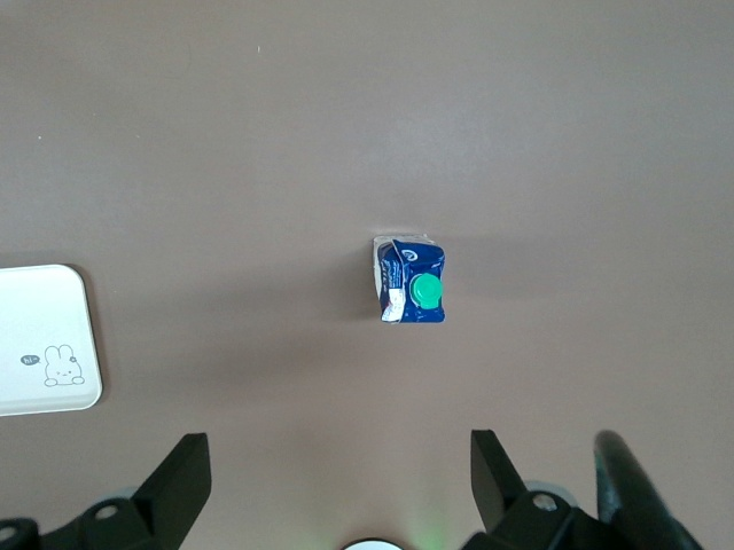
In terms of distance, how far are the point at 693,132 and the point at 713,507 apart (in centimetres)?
58.4

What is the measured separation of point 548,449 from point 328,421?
344mm

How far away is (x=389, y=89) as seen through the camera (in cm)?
59.6

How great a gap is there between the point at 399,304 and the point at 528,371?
12.54 inches

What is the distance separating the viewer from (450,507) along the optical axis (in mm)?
700

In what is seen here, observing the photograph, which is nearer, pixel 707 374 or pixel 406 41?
pixel 406 41

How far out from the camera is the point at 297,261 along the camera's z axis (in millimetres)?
633

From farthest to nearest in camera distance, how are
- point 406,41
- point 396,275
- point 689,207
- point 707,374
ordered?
point 707,374
point 689,207
point 406,41
point 396,275

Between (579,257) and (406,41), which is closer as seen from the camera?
(406,41)

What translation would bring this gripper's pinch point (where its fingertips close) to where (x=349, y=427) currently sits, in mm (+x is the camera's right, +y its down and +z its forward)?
(-21, 171, 512)

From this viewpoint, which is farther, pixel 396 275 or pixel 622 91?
pixel 622 91

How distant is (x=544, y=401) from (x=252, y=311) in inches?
18.01

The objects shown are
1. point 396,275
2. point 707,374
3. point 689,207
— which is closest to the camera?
point 396,275

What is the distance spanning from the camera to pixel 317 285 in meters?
0.639

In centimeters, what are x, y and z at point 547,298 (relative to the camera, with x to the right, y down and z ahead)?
(25.9, 3.2, 64.5)

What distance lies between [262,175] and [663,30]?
0.572 metres

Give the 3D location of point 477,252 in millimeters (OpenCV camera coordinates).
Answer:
(154, -35, 633)

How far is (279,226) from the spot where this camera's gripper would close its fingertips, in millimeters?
494

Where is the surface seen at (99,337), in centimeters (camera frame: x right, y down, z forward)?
(-39.9, 8.9, 64.9)

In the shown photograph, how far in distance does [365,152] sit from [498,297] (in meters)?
0.280

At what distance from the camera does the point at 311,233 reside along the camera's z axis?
62.7 cm

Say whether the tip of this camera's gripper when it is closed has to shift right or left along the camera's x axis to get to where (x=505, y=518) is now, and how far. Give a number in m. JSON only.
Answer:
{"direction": "right", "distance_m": 0.043}

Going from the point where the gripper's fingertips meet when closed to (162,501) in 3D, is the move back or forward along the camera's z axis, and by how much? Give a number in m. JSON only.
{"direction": "back", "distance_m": 0.049}

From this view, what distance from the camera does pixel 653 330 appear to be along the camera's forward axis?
25.73 inches

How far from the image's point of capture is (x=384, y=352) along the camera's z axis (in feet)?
2.154

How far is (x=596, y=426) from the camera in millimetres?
679

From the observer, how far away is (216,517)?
0.700 meters
